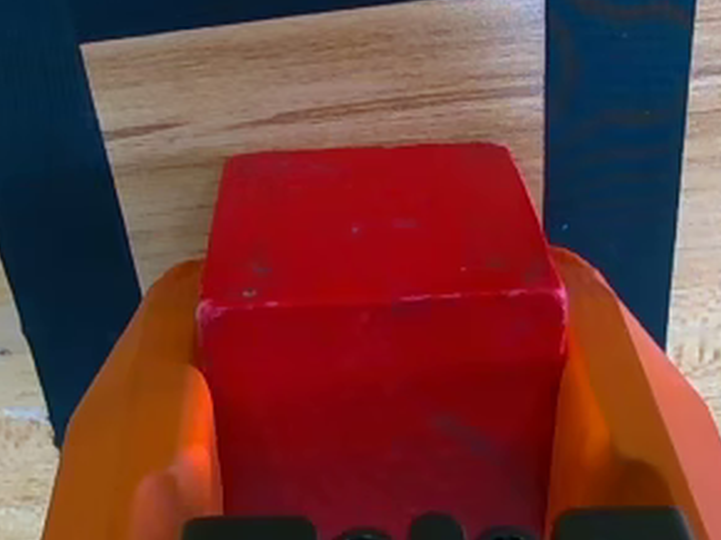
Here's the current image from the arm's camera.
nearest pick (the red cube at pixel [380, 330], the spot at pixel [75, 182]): The red cube at pixel [380, 330]
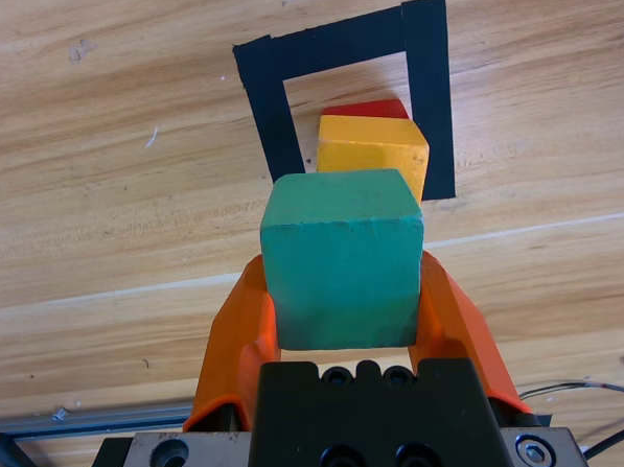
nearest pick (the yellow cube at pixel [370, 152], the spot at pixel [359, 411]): The spot at pixel [359, 411]
